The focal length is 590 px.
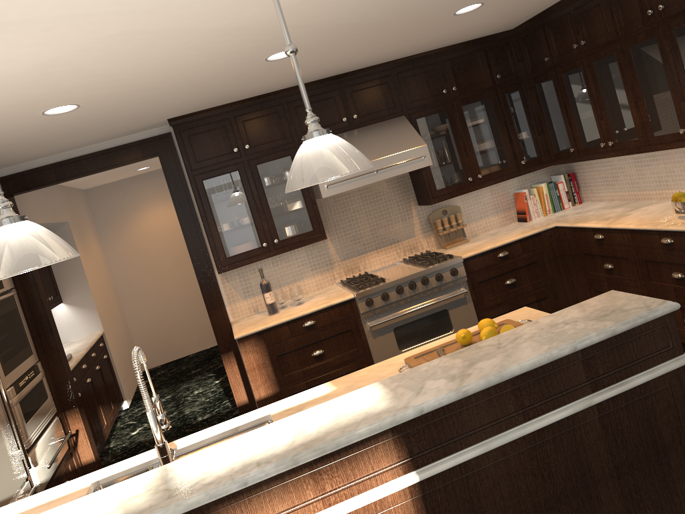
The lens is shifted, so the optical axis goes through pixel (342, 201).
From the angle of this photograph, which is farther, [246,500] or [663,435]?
[663,435]

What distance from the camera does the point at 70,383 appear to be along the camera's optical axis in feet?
15.2

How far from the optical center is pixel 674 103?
3.77 m

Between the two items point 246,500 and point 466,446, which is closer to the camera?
point 246,500

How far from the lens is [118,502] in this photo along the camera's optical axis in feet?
5.61

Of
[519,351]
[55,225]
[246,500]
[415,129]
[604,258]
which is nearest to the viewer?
[246,500]

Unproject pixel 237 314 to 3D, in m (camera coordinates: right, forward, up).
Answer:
(-0.87, 4.90, -0.94)

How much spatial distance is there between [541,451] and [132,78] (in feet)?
8.23

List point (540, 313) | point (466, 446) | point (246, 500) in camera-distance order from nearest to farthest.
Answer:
point (246, 500)
point (466, 446)
point (540, 313)

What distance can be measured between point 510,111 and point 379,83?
1.21 m

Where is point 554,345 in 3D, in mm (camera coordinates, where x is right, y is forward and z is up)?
(681, 1895, -463)

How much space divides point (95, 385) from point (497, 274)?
3.88 m

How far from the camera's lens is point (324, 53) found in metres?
3.83

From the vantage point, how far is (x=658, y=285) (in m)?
3.96

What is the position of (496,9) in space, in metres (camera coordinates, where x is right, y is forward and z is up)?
(1.07, 4.10, 1.33)

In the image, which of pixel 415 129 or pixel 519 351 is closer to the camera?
pixel 519 351

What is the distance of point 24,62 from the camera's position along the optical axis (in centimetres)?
232

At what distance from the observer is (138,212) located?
8.10 m

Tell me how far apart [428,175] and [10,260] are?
3.74 metres

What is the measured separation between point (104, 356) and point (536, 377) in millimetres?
5513

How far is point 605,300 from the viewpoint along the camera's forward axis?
85.5 inches

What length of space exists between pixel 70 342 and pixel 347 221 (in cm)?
349

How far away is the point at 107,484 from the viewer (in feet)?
7.98
